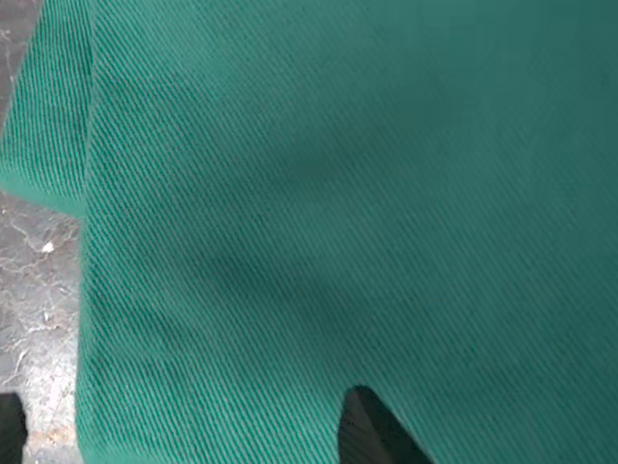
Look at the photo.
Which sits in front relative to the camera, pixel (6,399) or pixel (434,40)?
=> Closer: pixel (6,399)
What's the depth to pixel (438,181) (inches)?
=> Maybe 5.0 inches.
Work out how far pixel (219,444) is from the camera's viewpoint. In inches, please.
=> About 5.0 inches.
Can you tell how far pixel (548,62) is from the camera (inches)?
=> 4.9 inches, roughly.
